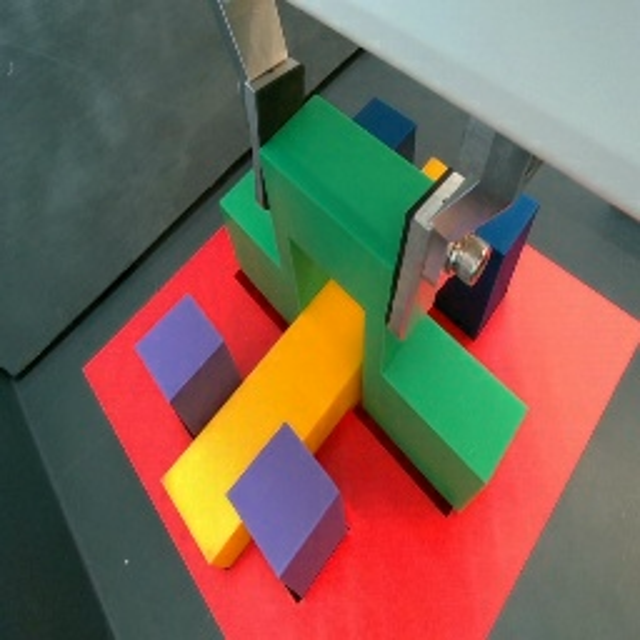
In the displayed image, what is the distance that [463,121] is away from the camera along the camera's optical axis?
36.7 cm

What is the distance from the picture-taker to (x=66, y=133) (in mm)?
313

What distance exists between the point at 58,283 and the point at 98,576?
0.579 feet

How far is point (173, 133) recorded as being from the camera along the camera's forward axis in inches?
13.70

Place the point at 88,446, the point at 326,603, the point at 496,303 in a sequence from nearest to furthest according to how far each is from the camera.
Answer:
the point at 326,603
the point at 496,303
the point at 88,446

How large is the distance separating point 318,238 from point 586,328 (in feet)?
0.52

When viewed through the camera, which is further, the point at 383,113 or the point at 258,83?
the point at 383,113

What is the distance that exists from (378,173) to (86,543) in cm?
25.1

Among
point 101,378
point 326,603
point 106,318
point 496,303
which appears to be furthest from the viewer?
point 106,318

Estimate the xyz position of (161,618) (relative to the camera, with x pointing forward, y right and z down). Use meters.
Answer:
(0.228, -0.089, 0.130)

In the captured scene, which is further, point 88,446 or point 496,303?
point 88,446

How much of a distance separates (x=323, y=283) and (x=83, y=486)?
20.1 cm

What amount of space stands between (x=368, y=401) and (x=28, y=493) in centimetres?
22.3

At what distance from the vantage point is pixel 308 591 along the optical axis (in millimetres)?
175

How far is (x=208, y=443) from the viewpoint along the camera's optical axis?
0.18 m

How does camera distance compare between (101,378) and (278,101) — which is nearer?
(278,101)

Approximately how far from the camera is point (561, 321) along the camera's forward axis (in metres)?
0.21

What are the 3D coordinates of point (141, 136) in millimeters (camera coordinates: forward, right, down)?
(336, -148, -121)

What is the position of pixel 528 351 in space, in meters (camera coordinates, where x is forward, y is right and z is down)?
(0.209, 0.116, 0.011)

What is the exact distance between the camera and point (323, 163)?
14.8 cm

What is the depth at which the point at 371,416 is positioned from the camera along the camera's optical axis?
0.22 m

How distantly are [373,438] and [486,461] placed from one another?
58 mm

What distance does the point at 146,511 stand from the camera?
255 mm
